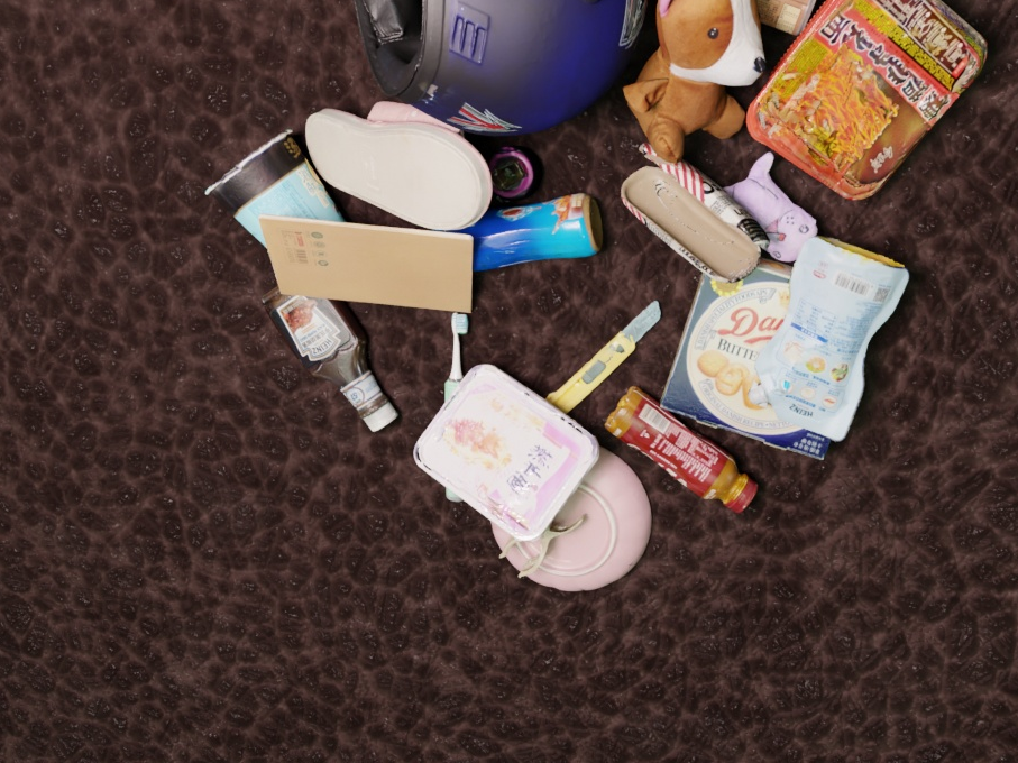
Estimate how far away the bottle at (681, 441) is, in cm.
111.4
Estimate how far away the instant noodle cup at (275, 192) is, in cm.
109.5
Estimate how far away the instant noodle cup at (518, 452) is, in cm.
112.1
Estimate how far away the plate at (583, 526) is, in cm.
117.6
